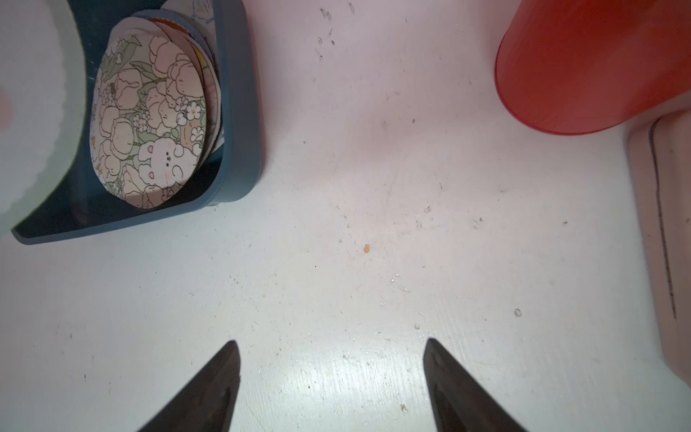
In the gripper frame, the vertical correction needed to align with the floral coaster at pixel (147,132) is 4cm up.
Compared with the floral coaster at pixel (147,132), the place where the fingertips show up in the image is lower.
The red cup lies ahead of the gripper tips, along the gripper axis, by 7cm.
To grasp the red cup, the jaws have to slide right.
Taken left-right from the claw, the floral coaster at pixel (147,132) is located 22cm to the left.
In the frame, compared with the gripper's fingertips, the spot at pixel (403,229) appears higher.
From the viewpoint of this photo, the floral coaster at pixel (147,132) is 28cm away.
